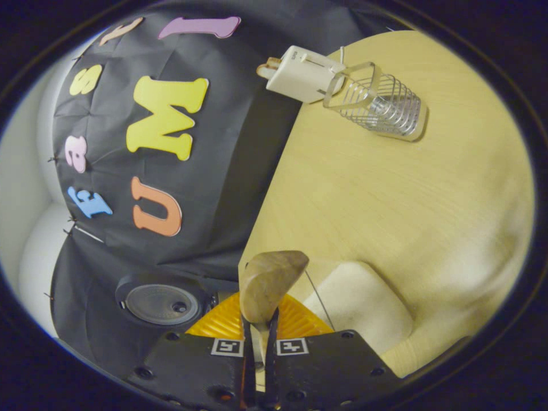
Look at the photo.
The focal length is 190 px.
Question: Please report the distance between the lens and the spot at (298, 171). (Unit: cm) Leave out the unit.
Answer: 54

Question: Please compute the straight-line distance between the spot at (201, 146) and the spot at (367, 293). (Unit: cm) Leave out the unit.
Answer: 68

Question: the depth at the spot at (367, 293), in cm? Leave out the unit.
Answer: 17

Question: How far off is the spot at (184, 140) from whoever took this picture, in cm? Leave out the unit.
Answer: 60

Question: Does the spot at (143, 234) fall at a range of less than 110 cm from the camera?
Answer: yep

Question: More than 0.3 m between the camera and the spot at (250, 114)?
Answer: yep

